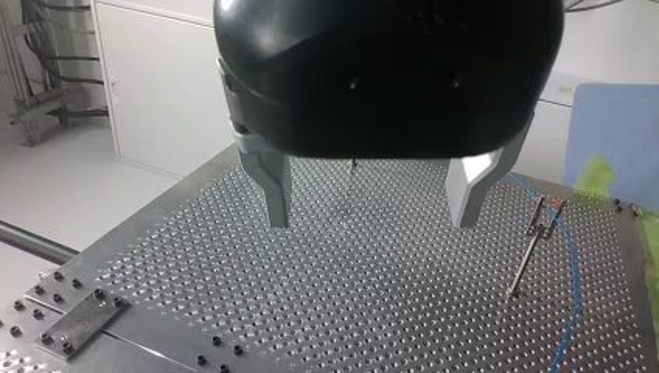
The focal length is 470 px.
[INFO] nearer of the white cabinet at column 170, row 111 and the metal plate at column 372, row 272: The metal plate.
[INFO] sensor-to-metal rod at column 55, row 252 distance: 71.3 centimeters.
